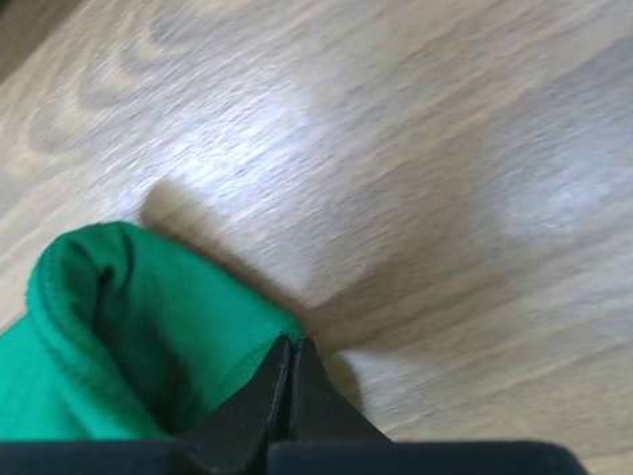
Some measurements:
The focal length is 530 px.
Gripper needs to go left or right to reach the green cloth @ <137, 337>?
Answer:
Left.
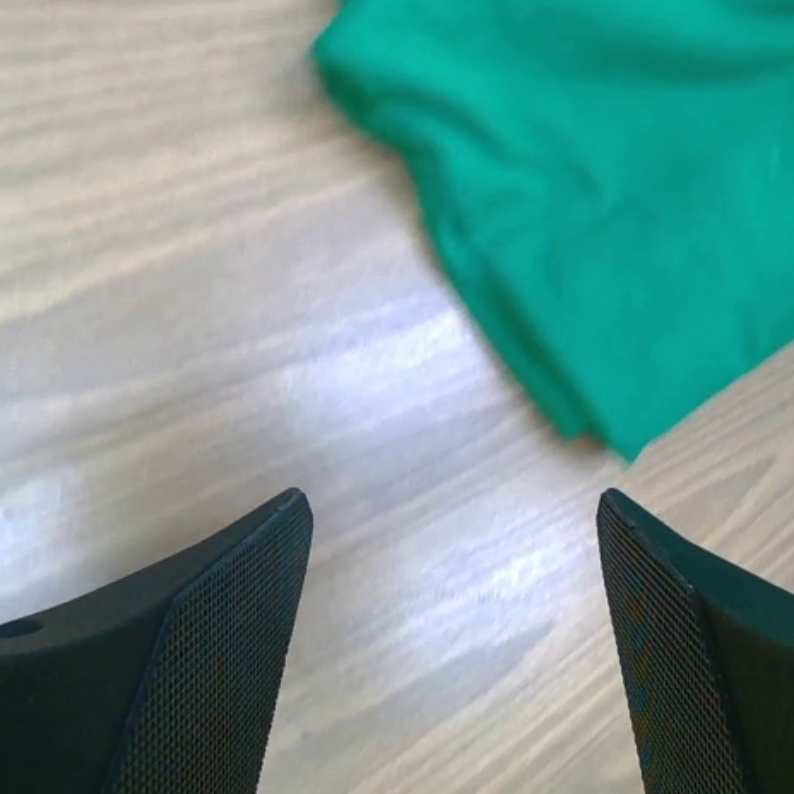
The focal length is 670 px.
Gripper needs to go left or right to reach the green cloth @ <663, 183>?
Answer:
Right.
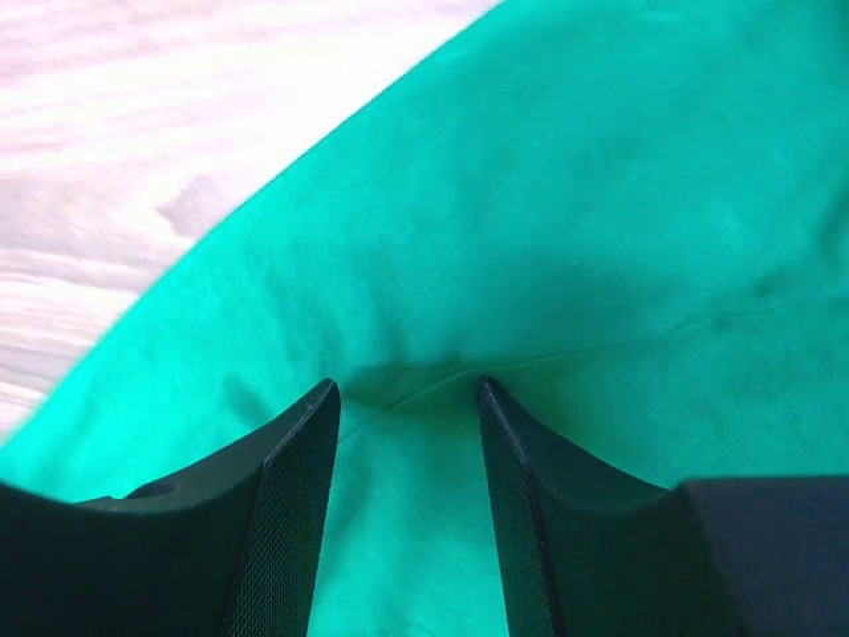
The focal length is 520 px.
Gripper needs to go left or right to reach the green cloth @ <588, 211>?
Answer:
Right.
